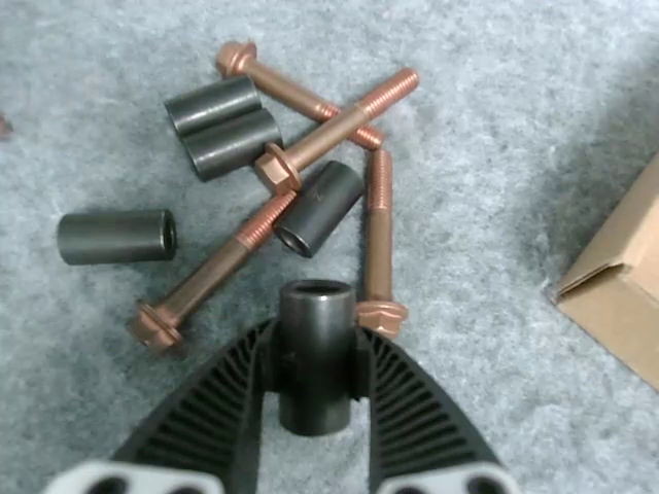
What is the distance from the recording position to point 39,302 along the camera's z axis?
155 mm

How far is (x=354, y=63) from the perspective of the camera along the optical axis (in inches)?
8.18

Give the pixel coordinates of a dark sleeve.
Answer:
[317,320]

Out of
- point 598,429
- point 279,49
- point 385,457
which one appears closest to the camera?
point 385,457

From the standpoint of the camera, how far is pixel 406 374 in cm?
10.3

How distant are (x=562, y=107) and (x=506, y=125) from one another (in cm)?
3.0

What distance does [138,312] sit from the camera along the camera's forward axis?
0.146 metres

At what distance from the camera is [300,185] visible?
0.545 feet

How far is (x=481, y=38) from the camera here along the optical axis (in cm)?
22.1

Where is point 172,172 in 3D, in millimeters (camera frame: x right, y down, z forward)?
(-65, -29, 178)

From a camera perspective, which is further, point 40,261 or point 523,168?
point 523,168

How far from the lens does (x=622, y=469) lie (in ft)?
0.502

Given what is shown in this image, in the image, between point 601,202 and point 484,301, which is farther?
point 601,202

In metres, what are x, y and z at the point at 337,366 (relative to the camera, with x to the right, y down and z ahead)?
(-0.001, 0.030, 0.116)

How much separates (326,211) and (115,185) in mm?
81

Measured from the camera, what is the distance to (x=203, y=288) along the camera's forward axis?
153 mm

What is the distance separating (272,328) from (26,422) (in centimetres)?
8.8

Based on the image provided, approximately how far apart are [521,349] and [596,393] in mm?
29
